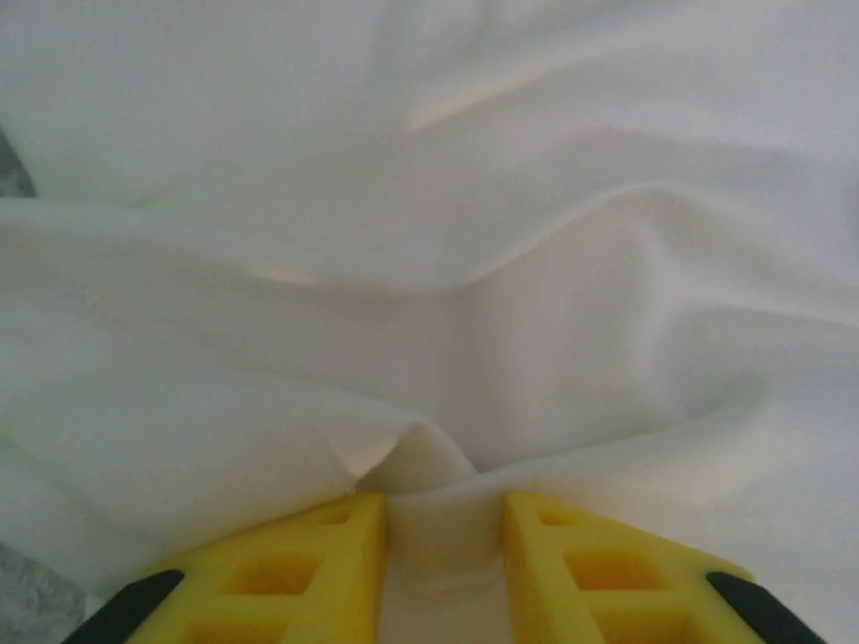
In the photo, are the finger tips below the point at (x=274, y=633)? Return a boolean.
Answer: false
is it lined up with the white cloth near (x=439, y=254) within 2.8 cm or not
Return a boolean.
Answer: false
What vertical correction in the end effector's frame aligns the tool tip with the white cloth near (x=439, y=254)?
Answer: 4.0 cm up
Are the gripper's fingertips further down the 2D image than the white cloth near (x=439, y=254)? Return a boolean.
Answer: true
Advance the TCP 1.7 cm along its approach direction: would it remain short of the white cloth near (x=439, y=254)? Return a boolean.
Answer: true
